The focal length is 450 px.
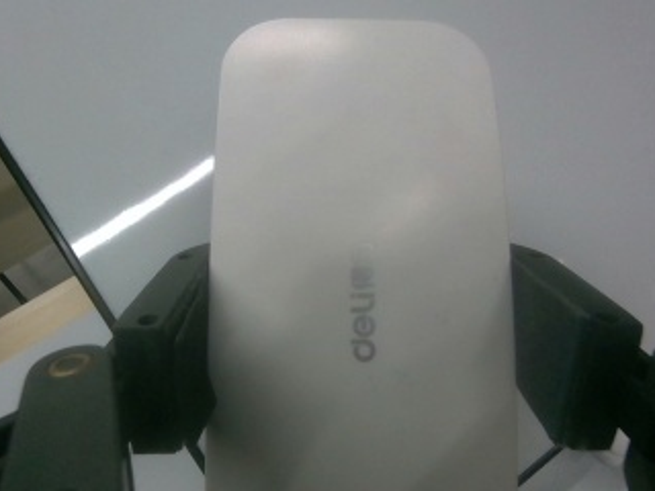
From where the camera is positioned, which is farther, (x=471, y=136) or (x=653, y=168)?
(x=653, y=168)

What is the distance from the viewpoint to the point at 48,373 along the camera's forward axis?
0.06 metres

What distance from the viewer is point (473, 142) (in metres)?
0.10

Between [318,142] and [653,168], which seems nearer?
[318,142]

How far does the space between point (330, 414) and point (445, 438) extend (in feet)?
0.07

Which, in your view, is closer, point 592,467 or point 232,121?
point 232,121

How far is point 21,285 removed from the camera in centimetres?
169.9

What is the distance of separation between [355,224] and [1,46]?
5.20 inches

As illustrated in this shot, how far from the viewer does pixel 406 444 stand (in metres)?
0.08

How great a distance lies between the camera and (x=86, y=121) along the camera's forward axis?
13.7 cm

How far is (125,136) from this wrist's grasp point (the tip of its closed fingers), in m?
0.09

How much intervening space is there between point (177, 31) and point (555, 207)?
15.1 cm

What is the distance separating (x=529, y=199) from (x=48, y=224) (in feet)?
0.54

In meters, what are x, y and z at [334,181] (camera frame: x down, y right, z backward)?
(-0.013, 0.001, -0.091)

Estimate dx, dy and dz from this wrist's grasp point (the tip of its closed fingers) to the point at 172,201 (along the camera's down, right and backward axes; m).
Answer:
(-0.022, -0.056, -0.027)

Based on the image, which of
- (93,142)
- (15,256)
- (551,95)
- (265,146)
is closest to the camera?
(265,146)

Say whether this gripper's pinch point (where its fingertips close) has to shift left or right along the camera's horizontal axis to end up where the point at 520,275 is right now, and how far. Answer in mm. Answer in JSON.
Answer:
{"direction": "right", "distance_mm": 32}

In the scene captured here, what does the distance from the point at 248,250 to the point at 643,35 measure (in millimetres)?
195

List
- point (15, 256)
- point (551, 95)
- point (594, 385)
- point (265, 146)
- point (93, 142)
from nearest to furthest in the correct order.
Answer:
point (594, 385) → point (265, 146) → point (93, 142) → point (551, 95) → point (15, 256)

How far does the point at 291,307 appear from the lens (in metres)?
0.09

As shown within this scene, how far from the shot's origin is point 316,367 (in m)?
0.09

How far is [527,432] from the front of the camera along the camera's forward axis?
0.16 m

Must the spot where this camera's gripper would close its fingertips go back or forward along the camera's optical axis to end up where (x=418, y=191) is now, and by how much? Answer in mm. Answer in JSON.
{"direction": "back", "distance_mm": 22}

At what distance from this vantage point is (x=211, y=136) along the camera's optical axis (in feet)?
0.47

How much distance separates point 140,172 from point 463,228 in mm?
102

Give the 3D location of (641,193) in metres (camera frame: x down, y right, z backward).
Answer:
(-0.021, 0.126, -0.181)

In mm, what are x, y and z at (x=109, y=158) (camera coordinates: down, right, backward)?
(-27, -69, -138)
